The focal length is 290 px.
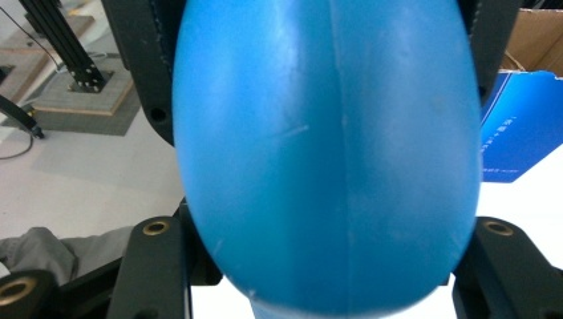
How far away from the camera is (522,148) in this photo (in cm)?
29.8

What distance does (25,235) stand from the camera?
0.390m

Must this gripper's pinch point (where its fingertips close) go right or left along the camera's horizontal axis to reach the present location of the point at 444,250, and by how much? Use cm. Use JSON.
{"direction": "right", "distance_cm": 2.6}

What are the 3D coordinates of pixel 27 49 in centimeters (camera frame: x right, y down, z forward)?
(-142.9, -61.5, 161.6)

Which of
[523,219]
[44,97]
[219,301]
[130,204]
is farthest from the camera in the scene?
[44,97]

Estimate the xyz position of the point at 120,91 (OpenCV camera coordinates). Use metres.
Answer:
(-0.787, -0.333, 1.406)

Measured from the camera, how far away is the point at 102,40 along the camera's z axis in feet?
5.588

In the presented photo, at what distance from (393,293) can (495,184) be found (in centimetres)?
37.8

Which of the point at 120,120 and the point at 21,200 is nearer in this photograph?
the point at 21,200

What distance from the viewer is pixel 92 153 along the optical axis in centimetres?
122.0

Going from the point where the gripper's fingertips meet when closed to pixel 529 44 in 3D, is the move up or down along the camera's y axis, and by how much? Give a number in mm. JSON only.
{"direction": "up", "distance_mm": 129}

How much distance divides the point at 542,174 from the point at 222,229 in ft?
1.483

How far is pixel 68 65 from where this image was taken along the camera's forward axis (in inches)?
52.73

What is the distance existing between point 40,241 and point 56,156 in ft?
3.432

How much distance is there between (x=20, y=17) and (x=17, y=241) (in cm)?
212.9

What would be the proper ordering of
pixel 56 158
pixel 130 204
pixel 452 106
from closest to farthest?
1. pixel 452 106
2. pixel 130 204
3. pixel 56 158

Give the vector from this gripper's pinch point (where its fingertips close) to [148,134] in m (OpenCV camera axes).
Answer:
(-0.596, -0.113, 1.160)

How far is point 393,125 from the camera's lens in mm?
50

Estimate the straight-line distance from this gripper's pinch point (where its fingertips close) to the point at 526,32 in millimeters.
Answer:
336

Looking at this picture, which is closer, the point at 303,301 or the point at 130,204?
the point at 303,301

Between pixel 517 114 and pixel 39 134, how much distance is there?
1.620 meters

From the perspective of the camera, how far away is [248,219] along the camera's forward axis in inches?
2.22

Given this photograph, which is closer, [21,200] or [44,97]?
[21,200]

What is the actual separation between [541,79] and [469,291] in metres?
0.245

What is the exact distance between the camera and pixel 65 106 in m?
1.348

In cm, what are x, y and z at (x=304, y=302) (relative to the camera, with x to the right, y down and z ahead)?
(0.5, 3.0, 6.0)

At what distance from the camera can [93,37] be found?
1.719m
